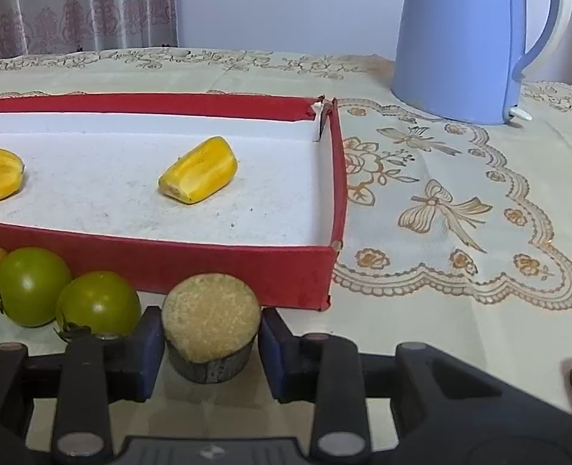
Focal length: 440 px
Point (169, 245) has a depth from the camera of 17.9 cm.
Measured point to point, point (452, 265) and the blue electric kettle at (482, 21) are 29.7 cm apart.
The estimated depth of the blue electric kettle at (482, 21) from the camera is 38.8 cm.
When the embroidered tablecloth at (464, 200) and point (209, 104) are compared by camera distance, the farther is point (209, 104).
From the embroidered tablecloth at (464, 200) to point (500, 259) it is 6.5 cm.
